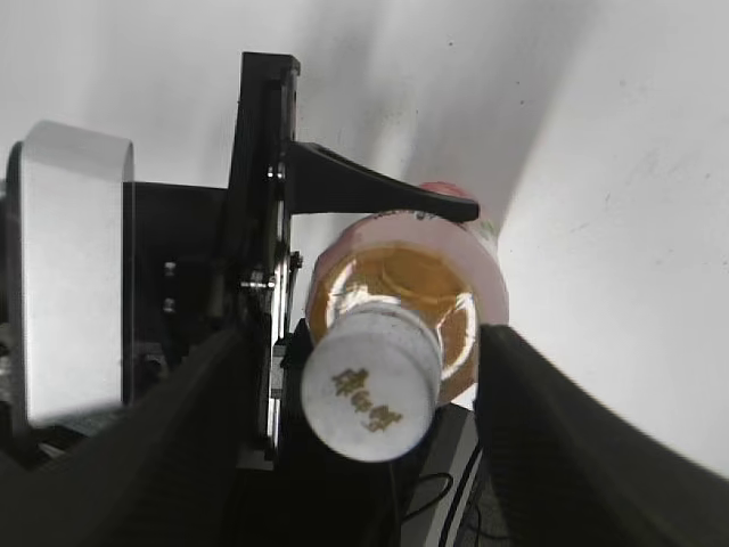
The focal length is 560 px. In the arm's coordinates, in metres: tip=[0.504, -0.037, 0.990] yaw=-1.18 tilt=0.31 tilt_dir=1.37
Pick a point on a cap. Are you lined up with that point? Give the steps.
Cap: at (371, 385)
Going straight down, the gripper lands at: (361, 370)
Gap right in the picture ≈ 0.004 m
Gap up in the picture ≈ 0.002 m
Picture right, in the arm's axes = (cos(yaw), sin(yaw)) = (cos(-1.18), sin(-1.18)) = (0.381, -0.925)
Picture up, in the arm's axes = (-sin(yaw), cos(yaw)) = (0.925, 0.381)
Move = gap right × picture right + gap up × picture up = 0.004 × (0.381, -0.925) + 0.002 × (0.925, 0.381) = (0.003, -0.003) m
Target = tip + move = (0.504, -0.037) + (0.003, -0.003) = (0.507, -0.040) m
Length of the move = √(0.003² + (-0.003)²) = 0.004 m
Lined up (within 0.02 m)? 0.004 < 0.02, so yes
